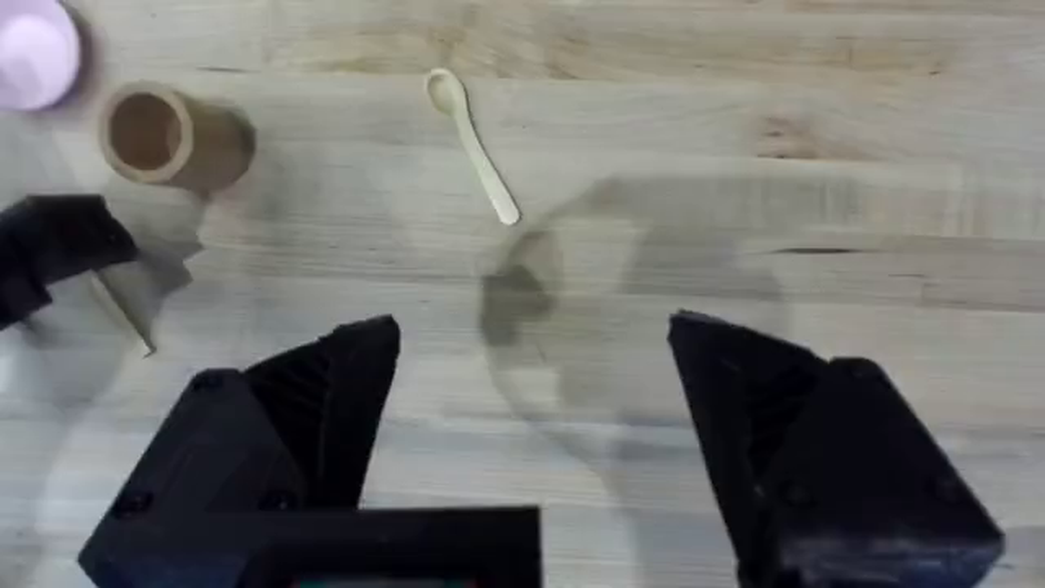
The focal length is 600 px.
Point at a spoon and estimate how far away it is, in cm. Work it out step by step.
Pixel: (471, 144)
Edges: (434, 67), (512, 224)
Apparent size = √((512 − 434)² + (224 − 67)²) = 175 px
Actual size ≈ 11.3 cm
Depth = focal length × actual size ÷ apparent size = 600 × 11.3 ÷ 175 = 38.7 cm
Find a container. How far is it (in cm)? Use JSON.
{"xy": [155, 134], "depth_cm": 37.5}
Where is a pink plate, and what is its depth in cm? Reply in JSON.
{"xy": [33, 49], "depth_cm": 39.1}
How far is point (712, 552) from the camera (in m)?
0.411
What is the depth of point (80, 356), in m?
0.413
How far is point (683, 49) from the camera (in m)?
0.380
